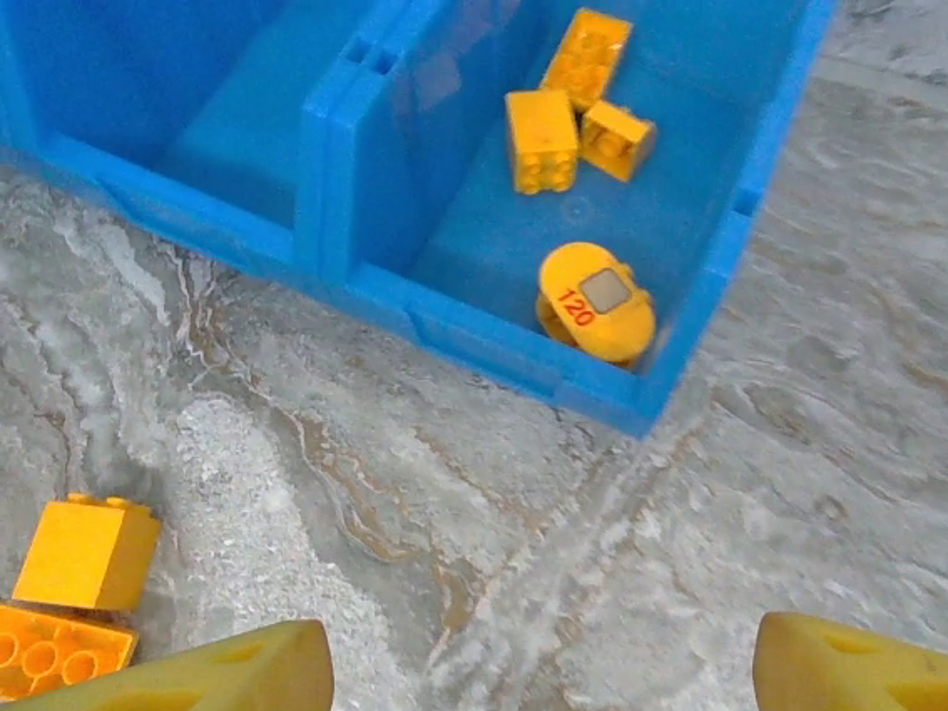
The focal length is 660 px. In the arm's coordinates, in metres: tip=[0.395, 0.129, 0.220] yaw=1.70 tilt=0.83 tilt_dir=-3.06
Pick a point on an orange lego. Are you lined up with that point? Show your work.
Orange lego: pixel (91, 551)
Spot straight below the gripper: (521, 661)
Gap right in the picture ≈ -0.170 m
Gap up in the picture ≈ 0.041 m
Picture right, in the arm's axes = (cos(yaw), sin(yaw)) = (cos(1.70), sin(1.70)) = (-0.129, 0.992)
Picture up, in the arm's axes = (-sin(yaw), cos(yaw)) = (-0.992, -0.129)
Move = gap right * picture right + gap up * picture up = -0.170 * (-0.129, 0.992) + 0.041 * (-0.992, -0.129) = (-0.019, -0.174) m
New position = tip + move = (0.395, 0.129) + (-0.019, -0.174) = (0.376, -0.045) m
Length of the move = sqrt((-0.019)^2 + (-0.174)^2) = 0.175 m
Lined up (within 0.02 m)? 0.175 >= 0.02, so no
